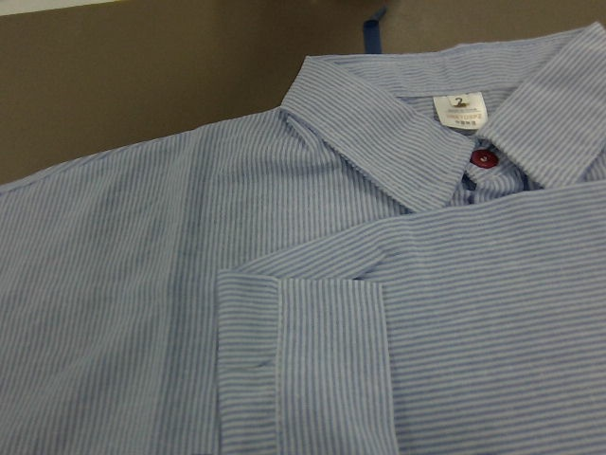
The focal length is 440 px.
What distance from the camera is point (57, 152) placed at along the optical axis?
0.25 m

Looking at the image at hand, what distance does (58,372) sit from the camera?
0.606 ft

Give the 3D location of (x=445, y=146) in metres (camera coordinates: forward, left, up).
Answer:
(0.220, -0.071, 0.040)

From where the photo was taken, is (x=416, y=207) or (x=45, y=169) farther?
(x=45, y=169)

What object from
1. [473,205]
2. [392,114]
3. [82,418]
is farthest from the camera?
[392,114]

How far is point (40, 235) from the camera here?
0.22 metres

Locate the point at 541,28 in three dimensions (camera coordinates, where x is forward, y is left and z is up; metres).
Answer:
(0.259, -0.141, 0.117)

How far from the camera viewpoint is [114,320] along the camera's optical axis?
19.4 cm

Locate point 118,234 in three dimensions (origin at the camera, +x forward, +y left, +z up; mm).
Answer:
(218, 92, -4)

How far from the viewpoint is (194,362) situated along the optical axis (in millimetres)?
181

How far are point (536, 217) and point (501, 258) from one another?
0.03m

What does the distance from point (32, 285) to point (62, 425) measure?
0.226 feet

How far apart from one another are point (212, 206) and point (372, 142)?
0.09m

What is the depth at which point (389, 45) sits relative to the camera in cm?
26.5

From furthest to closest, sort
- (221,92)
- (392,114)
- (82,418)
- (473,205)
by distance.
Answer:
(221,92) → (392,114) → (473,205) → (82,418)

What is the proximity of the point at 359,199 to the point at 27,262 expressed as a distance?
164mm

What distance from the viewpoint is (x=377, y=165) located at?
218 millimetres

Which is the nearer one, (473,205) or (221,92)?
(473,205)

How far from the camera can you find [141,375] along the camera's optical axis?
180 millimetres

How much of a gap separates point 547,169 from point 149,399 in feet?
0.66

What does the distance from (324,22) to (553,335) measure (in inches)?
8.76

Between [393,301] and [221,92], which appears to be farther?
[221,92]

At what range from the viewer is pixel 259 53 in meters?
0.27
